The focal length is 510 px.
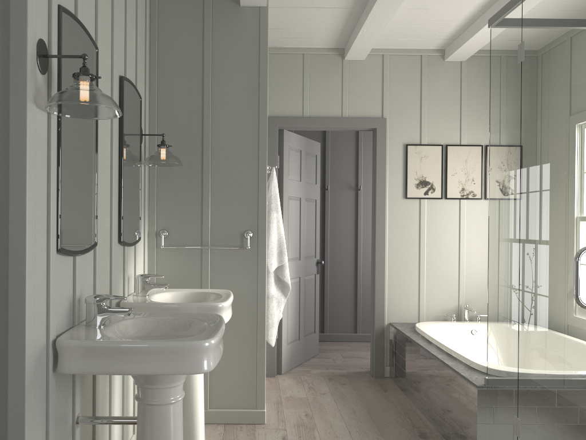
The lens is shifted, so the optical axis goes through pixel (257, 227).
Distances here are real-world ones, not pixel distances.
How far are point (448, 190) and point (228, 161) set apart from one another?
6.82ft

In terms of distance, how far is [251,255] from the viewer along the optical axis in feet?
10.7

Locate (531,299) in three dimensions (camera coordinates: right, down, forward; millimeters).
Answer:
(1196, 311, 2206)

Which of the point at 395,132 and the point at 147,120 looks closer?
the point at 147,120

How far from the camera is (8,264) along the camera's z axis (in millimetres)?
1482

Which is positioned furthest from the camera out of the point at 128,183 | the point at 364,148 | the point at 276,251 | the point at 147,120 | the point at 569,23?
the point at 364,148

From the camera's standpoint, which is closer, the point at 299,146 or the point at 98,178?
the point at 98,178

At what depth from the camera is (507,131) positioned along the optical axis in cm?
243

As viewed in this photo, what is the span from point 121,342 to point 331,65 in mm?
3343

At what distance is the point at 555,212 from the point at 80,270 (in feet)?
6.26

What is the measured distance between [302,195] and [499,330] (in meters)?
2.44

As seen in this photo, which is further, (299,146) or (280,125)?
(299,146)

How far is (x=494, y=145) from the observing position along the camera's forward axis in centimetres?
257

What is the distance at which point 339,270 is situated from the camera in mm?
5608

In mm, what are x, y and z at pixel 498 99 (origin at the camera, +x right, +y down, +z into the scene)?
(1203, -637, 2521)

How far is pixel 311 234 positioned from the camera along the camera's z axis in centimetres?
485

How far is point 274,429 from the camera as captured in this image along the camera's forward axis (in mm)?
3180

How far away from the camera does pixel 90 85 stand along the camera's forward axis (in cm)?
157

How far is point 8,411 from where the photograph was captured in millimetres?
1484

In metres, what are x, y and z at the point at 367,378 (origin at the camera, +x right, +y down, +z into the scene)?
(0.92, 1.27, 4.24)

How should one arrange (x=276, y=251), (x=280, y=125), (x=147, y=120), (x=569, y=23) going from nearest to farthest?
(x=569, y=23), (x=147, y=120), (x=276, y=251), (x=280, y=125)

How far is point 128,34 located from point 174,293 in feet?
4.69

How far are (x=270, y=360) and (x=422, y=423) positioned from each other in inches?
54.2
